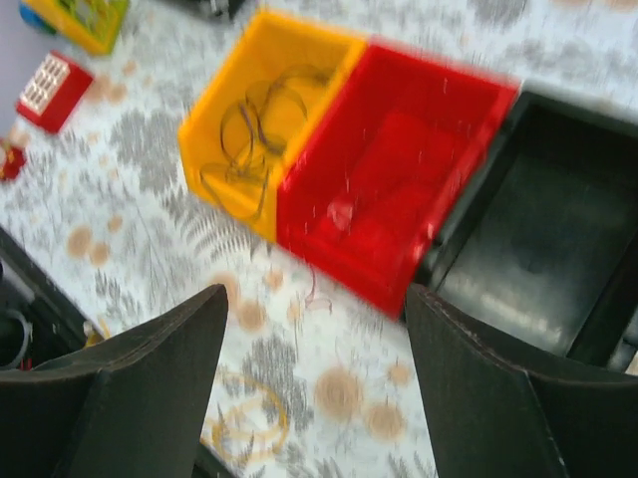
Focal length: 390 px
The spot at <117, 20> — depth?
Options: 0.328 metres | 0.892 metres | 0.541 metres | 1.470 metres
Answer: 0.541 metres
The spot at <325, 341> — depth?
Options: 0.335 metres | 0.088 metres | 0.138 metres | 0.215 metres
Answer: 0.335 metres
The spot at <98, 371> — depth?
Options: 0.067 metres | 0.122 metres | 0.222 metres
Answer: 0.067 metres
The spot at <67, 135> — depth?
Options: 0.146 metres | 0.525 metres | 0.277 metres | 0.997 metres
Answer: 0.525 metres
